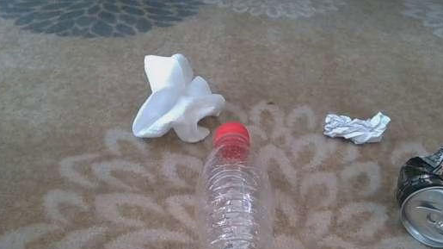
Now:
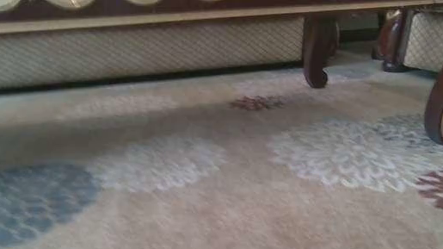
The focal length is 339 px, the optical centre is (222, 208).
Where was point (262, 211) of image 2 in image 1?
[388, 59]
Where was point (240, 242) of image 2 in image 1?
[361, 81]
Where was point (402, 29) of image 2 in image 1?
out of view
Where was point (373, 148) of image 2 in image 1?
out of view
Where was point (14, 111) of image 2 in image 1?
out of view
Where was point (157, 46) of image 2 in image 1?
out of view
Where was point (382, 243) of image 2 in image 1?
out of view
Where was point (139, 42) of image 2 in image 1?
out of view
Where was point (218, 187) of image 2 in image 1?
[336, 26]
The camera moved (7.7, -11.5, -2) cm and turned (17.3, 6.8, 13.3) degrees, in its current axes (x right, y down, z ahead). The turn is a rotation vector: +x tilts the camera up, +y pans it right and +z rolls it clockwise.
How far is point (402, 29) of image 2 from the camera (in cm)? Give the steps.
Same point in image 1: out of view, so can't triangulate
Estimated depth ≈ 151.4 cm
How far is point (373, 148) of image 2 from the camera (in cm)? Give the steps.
Same point in image 1: out of view, so can't triangulate
Estimated depth ≈ 83.4 cm
